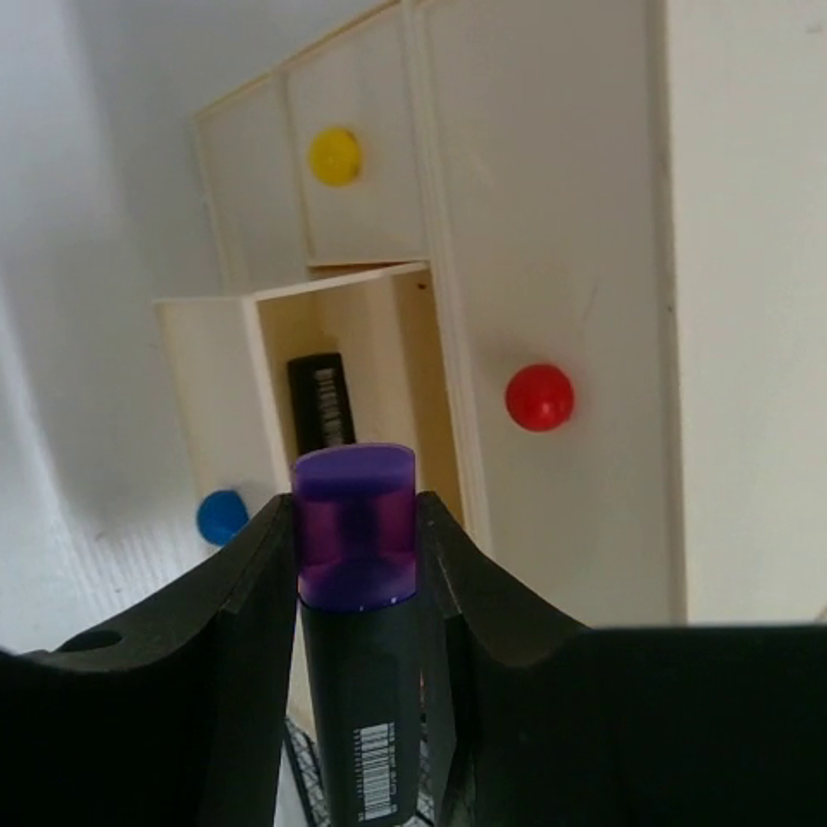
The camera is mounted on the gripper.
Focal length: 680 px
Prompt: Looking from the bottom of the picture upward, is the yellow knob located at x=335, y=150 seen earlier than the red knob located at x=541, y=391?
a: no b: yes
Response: a

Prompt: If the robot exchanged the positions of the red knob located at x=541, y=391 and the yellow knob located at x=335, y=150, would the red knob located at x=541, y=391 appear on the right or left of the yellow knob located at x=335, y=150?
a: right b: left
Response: b

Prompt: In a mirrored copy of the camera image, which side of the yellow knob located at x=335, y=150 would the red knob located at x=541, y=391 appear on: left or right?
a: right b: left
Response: b

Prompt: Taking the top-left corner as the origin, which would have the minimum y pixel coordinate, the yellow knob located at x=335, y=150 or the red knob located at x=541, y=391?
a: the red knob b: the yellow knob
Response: b

